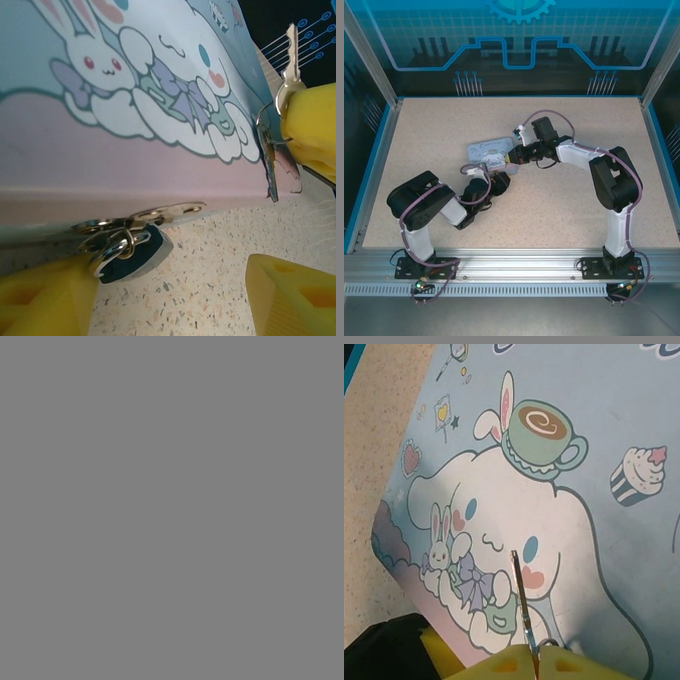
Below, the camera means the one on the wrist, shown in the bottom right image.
Order the spot at pixel (556, 352) and the key near (523, 598) by distance to the camera: which is closest? Answer in a sentence.
I'd say the key near (523, 598).
I need the actual distance from the key near (523, 598) to the spot at pixel (677, 652), not the on-screen one. Use cm. Answer in a sentence.
It's about 4.2 cm.
What's the depth to the spot at pixel (673, 454)? Use cm. Tell me briefly.
Somewhere near 8.8 cm.
Depth reading at the spot at pixel (364, 624)? Use cm. Tell me briefly.
Maybe 34.9 cm.
